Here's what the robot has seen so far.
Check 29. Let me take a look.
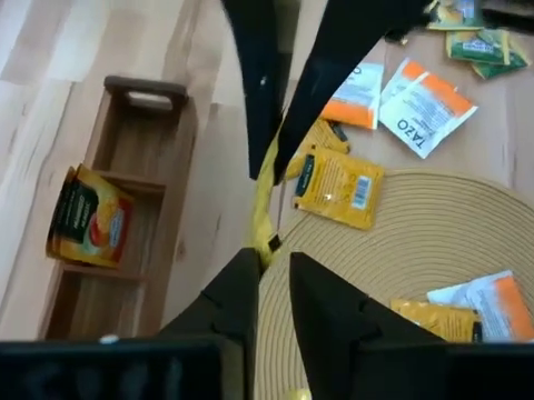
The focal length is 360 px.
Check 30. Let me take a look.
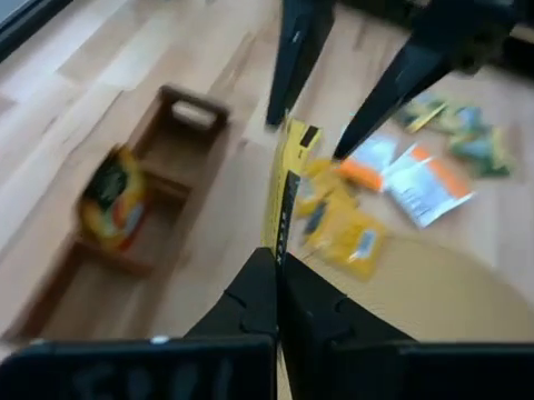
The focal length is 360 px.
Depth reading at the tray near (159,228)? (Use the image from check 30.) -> 322 mm.
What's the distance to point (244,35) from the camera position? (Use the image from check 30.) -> 489 mm.
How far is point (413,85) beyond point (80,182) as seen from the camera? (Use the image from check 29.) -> 132 mm.
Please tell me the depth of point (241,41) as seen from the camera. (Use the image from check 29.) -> 123 mm.
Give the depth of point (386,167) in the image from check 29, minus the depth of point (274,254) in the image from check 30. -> 261 mm.
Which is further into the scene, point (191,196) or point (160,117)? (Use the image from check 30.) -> Point (160,117).
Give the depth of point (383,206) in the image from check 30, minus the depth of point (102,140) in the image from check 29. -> 98 mm.
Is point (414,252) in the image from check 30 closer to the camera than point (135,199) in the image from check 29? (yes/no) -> No.
